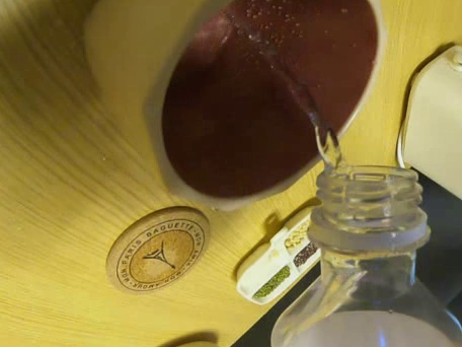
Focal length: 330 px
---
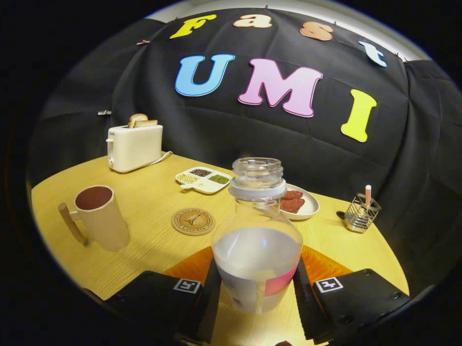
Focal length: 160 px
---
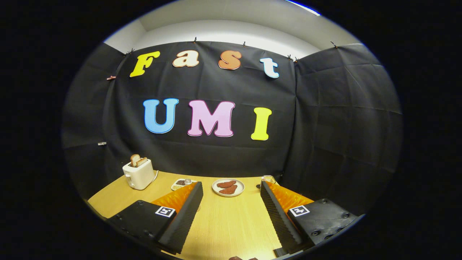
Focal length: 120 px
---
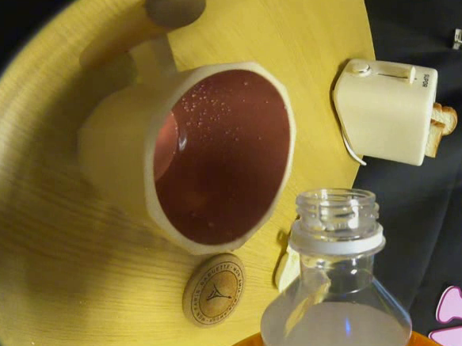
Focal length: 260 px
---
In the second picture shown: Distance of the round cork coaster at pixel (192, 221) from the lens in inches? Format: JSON {"estimate_in": 11.2}
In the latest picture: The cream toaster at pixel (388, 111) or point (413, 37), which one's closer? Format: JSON {"estimate": "cream toaster at pixel (388, 111)"}
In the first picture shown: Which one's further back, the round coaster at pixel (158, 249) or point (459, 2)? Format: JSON {"estimate": "point (459, 2)"}
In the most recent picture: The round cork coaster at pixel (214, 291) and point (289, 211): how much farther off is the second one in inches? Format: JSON {"estimate_in": 4.1}
